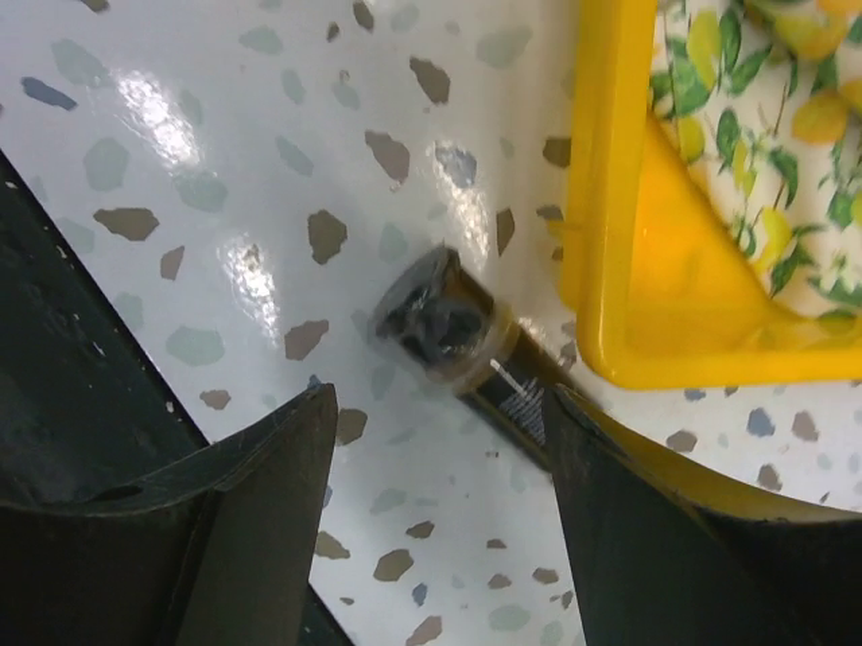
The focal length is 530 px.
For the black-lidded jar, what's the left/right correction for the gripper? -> right: 0.3 inches
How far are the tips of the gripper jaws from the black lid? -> 1.4 inches
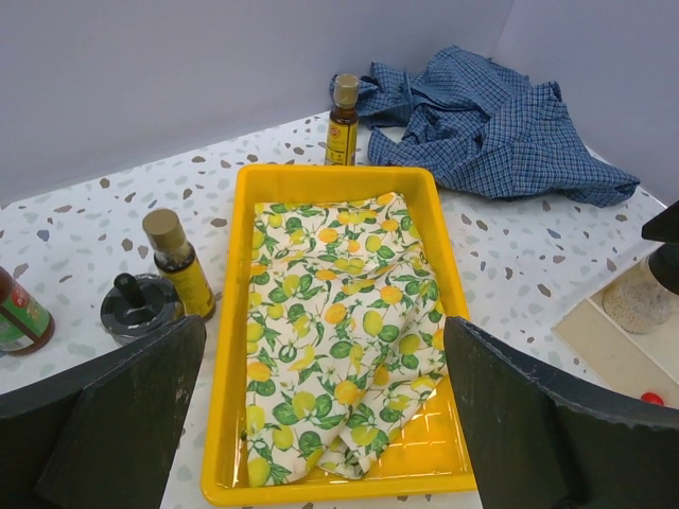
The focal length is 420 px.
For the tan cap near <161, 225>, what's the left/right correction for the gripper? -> left: 5.6 inches
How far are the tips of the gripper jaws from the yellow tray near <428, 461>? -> 11.9 inches
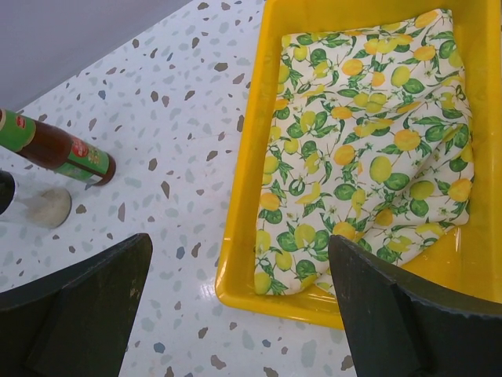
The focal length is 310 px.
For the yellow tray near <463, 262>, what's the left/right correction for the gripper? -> right: 8.3 inches
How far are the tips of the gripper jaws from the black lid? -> 14.7 inches
